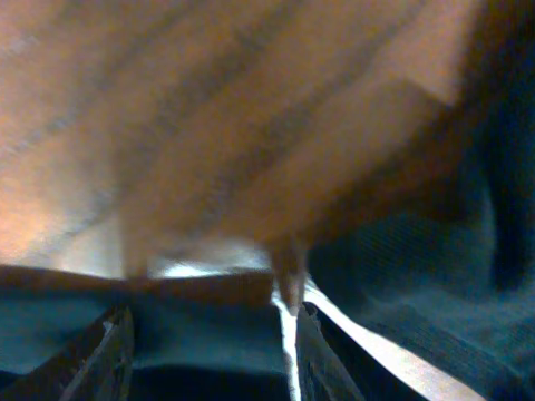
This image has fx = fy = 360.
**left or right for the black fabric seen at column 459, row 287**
right

